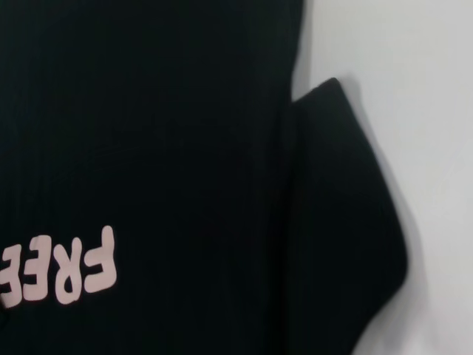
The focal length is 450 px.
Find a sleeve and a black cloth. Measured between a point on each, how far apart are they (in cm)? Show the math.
Sleeve: pixel (347, 257), depth ≈ 24.3 cm
Black cloth: pixel (189, 211), depth ≈ 31.0 cm
Offset in the image plane ≈ 9.6 cm
Depth offset = 31.0 − 24.3 = 6.7 cm
Distance = √(offset in the image plane² + depth offset²) = √(9.6² + 6.7²) = 11.7 cm
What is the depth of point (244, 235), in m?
0.28
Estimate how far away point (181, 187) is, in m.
0.32
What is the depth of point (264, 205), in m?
0.28
